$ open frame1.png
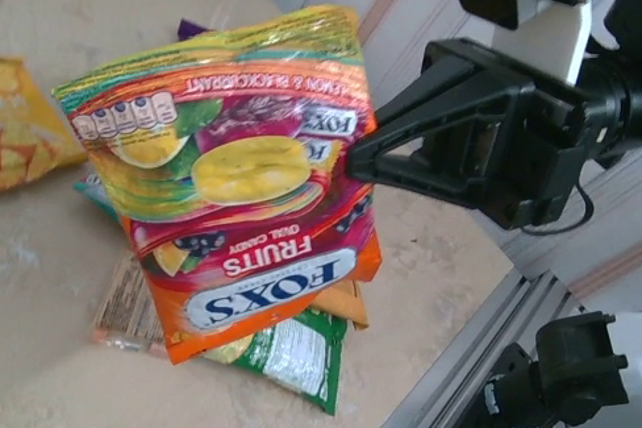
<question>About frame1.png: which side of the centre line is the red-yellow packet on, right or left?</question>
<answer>left</answer>
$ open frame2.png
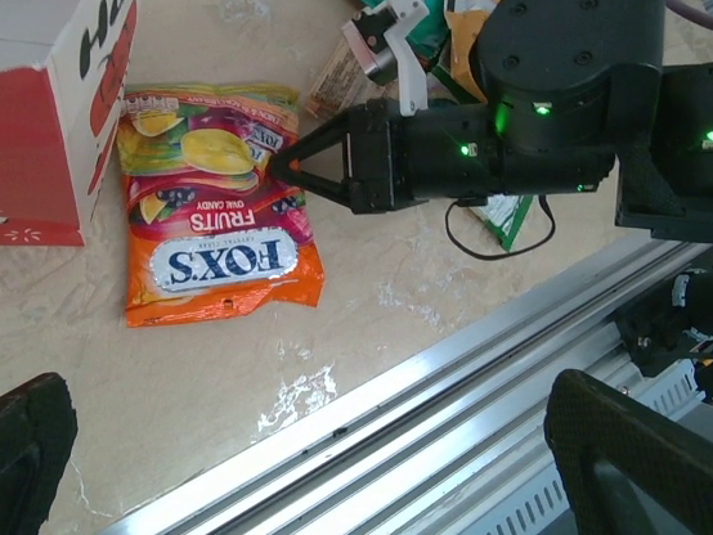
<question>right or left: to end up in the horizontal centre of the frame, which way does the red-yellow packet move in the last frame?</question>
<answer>right</answer>
